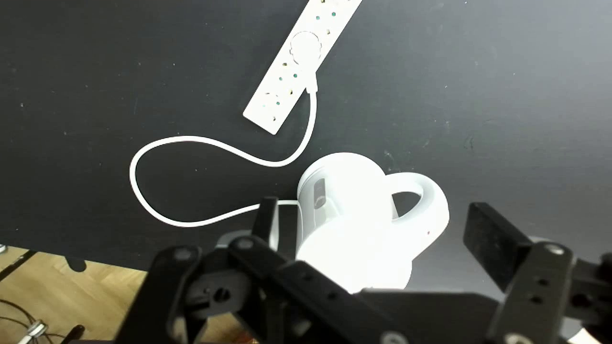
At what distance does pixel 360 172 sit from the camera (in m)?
0.454

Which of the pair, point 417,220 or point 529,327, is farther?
point 417,220

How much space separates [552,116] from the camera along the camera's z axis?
0.475 meters

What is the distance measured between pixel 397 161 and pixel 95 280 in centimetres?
157.1

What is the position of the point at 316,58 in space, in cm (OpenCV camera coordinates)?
(1.0, -14.1, 42.7)

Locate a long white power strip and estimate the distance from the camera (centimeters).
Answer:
(287, 71), 43.7 centimeters

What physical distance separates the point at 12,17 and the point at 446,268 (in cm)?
71.2

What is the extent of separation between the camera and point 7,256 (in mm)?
1491

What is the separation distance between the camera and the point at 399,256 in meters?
0.354

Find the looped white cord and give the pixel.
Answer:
(191, 139)

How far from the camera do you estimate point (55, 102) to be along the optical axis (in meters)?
0.485

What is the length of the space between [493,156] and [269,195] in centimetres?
32.9

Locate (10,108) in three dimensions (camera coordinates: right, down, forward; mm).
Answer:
(-415, -91, 490)

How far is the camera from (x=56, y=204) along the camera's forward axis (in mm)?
551

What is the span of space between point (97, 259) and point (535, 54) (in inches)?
28.42

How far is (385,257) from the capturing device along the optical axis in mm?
355

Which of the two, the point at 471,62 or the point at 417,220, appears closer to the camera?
the point at 417,220

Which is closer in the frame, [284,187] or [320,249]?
[320,249]

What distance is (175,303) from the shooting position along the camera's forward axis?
8.7 centimetres
